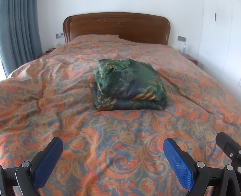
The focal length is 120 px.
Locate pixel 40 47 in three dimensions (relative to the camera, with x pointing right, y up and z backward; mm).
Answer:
(-1657, 1100, -1955)

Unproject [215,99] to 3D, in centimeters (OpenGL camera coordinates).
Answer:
(53.9, 0.1, -52.1)

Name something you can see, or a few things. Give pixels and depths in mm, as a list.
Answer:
- dark green patterned garment [130,85]: 406 mm

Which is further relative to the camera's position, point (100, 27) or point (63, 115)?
point (100, 27)

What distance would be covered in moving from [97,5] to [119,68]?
1902mm

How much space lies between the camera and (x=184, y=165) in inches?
2.70

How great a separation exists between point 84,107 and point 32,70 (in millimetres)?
596

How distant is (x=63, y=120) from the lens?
1.194 ft

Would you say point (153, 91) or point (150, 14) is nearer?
point (153, 91)

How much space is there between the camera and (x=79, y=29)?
66.13 inches

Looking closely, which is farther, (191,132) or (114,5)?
(114,5)

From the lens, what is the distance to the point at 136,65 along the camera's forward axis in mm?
479

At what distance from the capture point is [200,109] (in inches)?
17.43

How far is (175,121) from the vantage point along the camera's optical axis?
0.380m

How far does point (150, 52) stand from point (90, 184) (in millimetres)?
1311

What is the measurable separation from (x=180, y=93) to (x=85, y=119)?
457 mm

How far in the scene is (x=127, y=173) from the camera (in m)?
0.233

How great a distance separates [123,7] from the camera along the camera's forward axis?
5.261 feet
